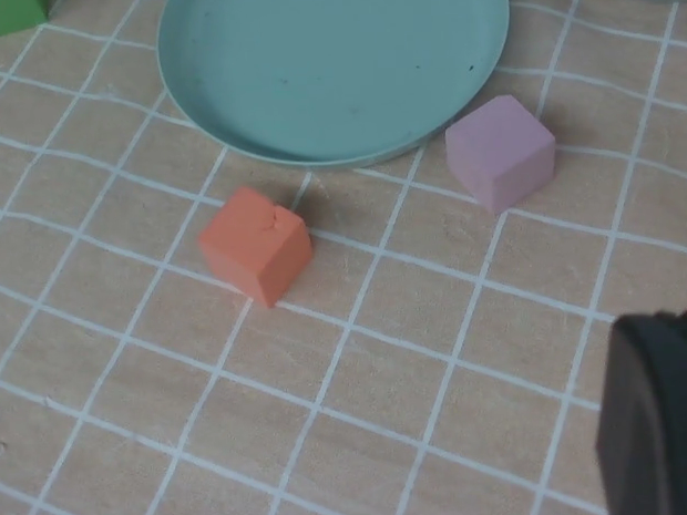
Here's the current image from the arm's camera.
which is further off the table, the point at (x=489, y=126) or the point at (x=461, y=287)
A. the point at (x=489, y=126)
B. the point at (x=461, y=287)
A. the point at (x=489, y=126)
